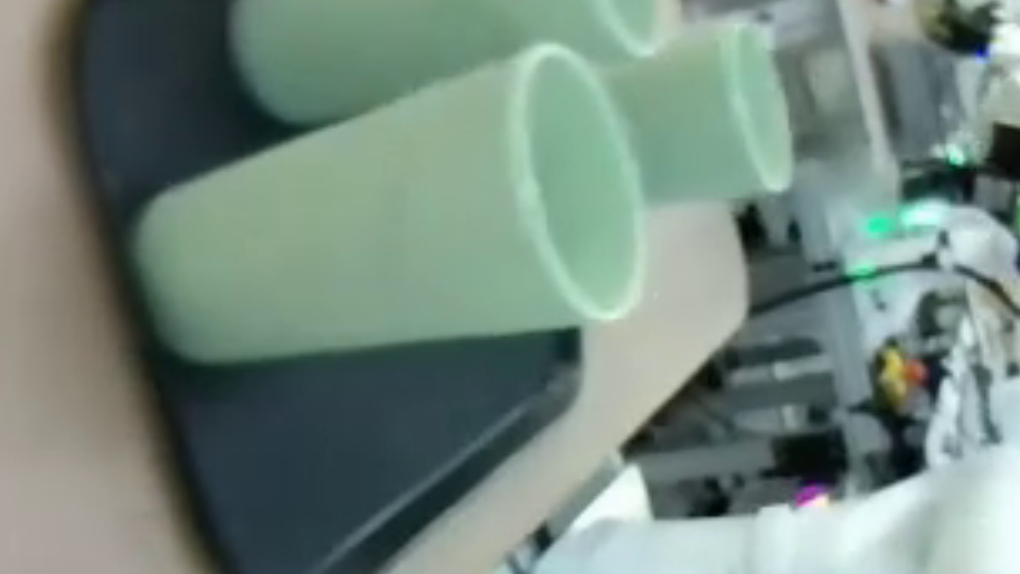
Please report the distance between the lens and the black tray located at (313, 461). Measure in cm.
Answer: 47.9
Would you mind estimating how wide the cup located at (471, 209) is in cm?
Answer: 7.1
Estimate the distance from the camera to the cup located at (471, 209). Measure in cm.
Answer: 34.6
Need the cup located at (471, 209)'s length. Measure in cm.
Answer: 17.7
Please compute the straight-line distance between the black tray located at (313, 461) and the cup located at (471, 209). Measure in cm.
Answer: 17.8
